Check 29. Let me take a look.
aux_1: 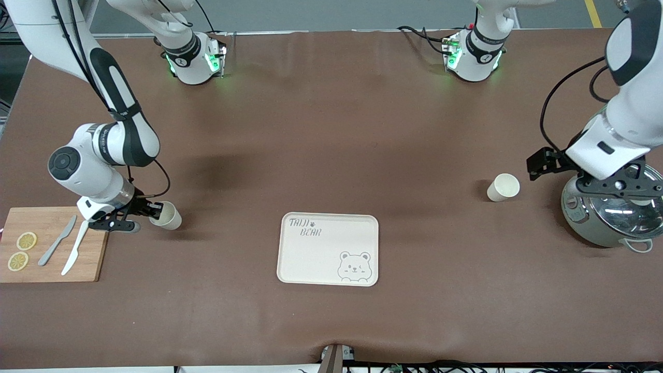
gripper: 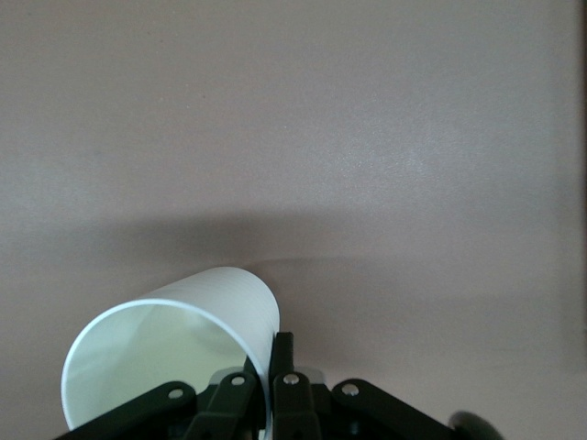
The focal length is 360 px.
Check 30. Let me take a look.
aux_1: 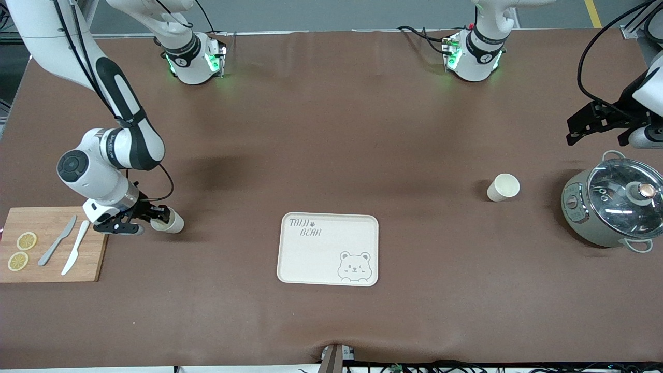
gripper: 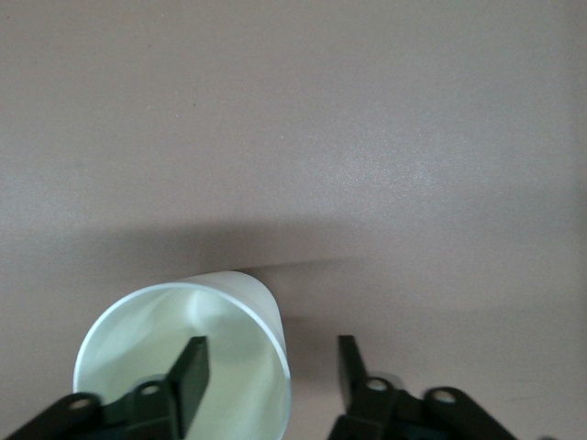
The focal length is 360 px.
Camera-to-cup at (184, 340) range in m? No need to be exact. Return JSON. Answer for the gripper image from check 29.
{"value_m": 0.20}
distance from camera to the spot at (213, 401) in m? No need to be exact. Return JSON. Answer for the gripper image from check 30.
{"value_m": 0.18}
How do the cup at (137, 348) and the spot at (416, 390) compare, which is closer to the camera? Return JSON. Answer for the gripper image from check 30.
{"value": "cup at (137, 348)"}
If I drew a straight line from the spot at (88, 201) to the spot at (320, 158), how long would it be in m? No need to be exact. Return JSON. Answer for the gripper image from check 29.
{"value_m": 0.15}
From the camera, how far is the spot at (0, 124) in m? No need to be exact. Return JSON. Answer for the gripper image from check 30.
{"value_m": 0.20}
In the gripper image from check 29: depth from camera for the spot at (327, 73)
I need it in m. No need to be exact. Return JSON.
{"value_m": 0.21}
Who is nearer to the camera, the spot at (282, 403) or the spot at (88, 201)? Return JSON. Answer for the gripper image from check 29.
{"value": "spot at (282, 403)"}
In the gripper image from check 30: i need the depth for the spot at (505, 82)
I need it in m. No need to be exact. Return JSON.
{"value_m": 0.19}
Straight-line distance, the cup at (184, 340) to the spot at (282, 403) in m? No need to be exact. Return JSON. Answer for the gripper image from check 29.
{"value_m": 0.11}
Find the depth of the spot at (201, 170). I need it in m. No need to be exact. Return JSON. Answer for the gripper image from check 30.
{"value_m": 0.20}
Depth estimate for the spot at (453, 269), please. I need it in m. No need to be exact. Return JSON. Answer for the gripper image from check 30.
{"value_m": 0.20}
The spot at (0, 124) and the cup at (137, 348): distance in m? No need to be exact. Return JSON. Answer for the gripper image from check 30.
{"value_m": 0.16}
